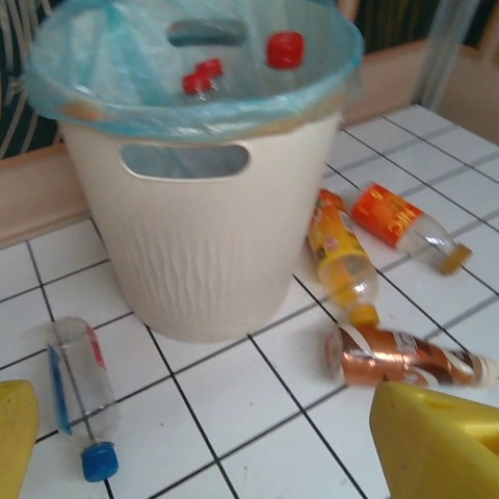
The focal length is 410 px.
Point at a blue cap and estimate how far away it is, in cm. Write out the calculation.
Location: (99, 457)
Endpoints: (94, 445), (104, 479)
Span in the image = √((104 − 94)² + (479 − 445)²) = 35 px
Physical span ≈ 3.0 cm
Depth = focal length × physical span ÷ span in the image = 410 × 3.0 ÷ 35 = 35.1 cm
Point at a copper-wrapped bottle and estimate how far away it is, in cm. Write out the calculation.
Location: (367, 353)
Endpoints: (324, 353), (490, 358)
Span in the image = √((490 − 324)² + (358 − 353)²) = 166 px
Physical span ≈ 16.5 cm
Depth = focal length × physical span ÷ span in the image = 410 × 16.5 ÷ 166 = 40.8 cm
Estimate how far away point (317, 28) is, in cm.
37.0
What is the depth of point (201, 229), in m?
0.327
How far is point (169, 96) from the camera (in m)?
0.480
